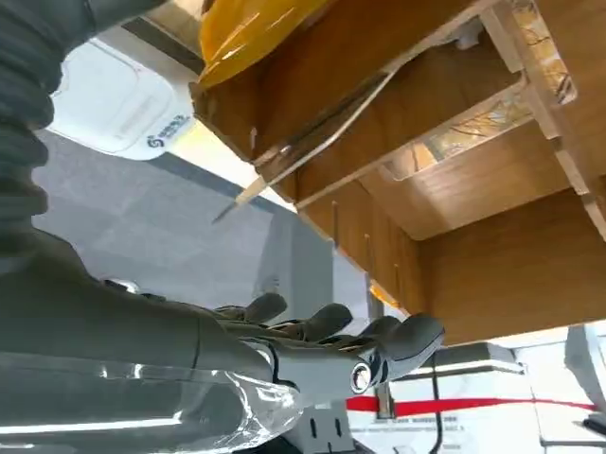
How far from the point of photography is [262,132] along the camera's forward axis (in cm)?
16.7

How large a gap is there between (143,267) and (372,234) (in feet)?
8.418

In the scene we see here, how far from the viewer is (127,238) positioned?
2.172 meters

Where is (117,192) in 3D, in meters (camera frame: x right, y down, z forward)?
(-0.766, -0.144, 1.727)

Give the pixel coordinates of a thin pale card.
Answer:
[346,126]

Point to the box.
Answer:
(525,246)

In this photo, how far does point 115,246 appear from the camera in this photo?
225.6cm

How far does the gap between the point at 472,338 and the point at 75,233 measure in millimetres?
2246

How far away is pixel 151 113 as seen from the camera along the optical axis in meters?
0.215

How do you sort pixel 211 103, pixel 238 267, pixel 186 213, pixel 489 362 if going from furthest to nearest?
1. pixel 489 362
2. pixel 238 267
3. pixel 186 213
4. pixel 211 103

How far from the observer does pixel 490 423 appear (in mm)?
4569

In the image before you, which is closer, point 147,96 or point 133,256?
point 147,96

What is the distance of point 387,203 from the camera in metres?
0.229

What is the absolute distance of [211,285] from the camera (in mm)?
2899

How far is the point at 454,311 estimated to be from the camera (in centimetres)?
21.6

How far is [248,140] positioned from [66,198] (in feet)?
6.077

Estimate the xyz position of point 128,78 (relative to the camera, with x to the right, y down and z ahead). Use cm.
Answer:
(-8.2, -7.0, 19.5)

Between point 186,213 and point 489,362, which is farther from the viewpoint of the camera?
point 489,362

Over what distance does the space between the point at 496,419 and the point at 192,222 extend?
4333 mm
